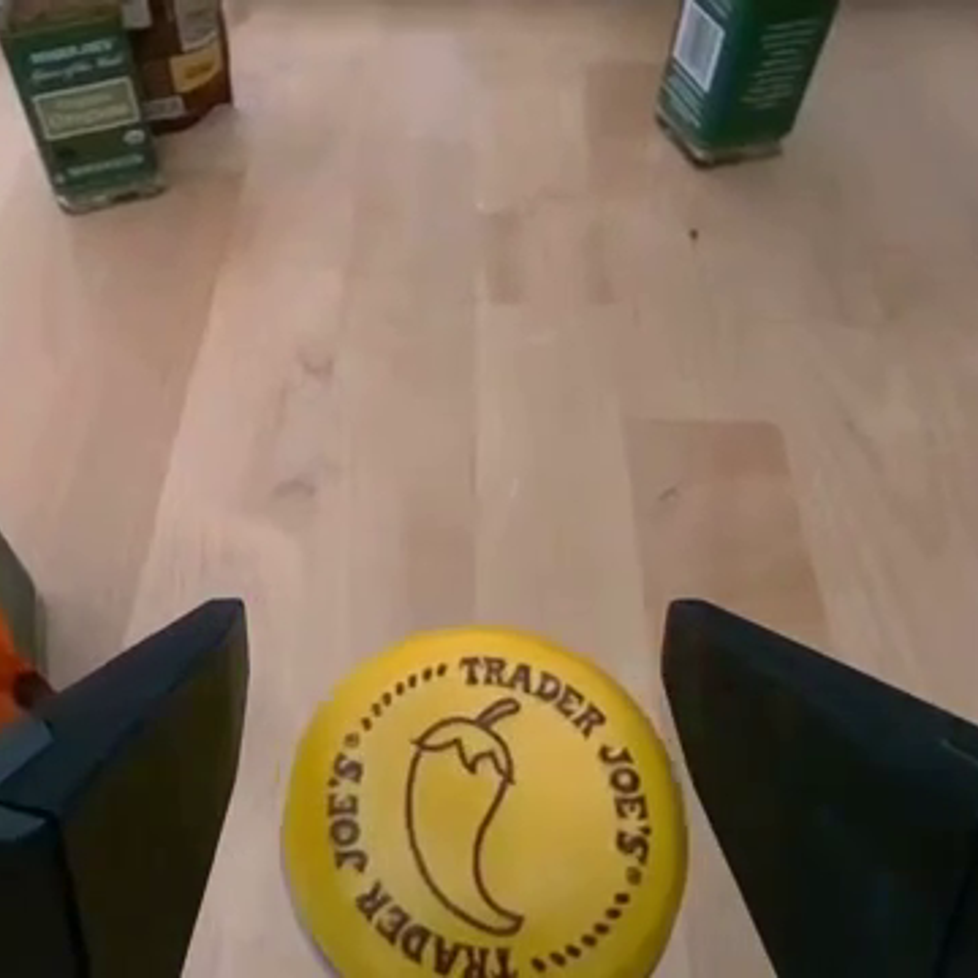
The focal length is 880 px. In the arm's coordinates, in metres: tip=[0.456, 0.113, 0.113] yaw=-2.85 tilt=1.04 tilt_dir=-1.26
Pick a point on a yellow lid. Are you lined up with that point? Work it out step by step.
Yellow lid: pixel (484, 832)
Going straight down, the gripper lands at: (454, 666)
Gap right in the image ~ 0.002 m
Gap up in the image ~ -0.020 m
Image right, in the arm's axes = (cos(yaw), sin(yaw)) = (cos(-2.85), sin(-2.85)) = (-0.958, -0.287)
Image up, in the arm's axes = (-sin(yaw), cos(yaw)) = (0.287, -0.958)
Move = gap right * image right + gap up * image up = 0.002 * (-0.958, -0.287) + (-0.020) * (0.287, -0.958) = (-0.008, 0.019) m
Goal = tip + move = (0.456, 0.113) + (-0.008, 0.019) = (0.448, 0.132) m
Length of the move = sqrt((-0.008)**2 + 0.019**2) = 0.021 m
Lined up (within 0.02 m)? 0.021 >= 0.02, so no
